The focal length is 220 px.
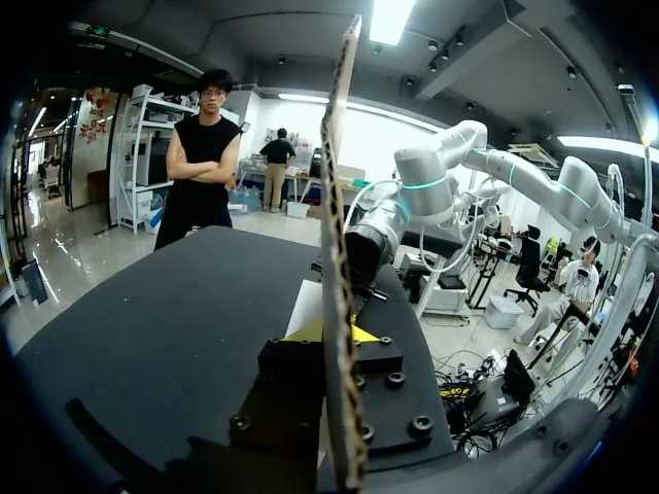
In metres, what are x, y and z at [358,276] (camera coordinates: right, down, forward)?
(0.043, 0.055, 0.339)

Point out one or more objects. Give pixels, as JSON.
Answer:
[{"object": "panel", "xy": [334, 257]}]

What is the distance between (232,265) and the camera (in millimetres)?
500

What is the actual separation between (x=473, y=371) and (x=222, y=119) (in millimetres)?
2297

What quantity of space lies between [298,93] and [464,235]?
14.215 ft

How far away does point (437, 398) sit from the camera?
0.233 meters

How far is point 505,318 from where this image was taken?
1553 millimetres

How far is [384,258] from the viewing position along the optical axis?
37.4cm

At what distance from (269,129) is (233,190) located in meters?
1.907

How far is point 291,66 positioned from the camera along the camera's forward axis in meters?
3.560

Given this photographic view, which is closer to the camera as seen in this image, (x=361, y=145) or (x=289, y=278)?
(x=289, y=278)

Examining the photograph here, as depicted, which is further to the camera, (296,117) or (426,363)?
(296,117)

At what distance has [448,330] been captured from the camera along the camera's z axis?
154.9 centimetres

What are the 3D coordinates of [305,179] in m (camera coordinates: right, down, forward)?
(-0.527, -1.261, 4.274)

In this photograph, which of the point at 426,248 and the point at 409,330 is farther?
the point at 426,248

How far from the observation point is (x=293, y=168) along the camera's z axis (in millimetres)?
4371

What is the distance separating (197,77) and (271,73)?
1664 millimetres

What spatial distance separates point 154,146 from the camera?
2.020 meters
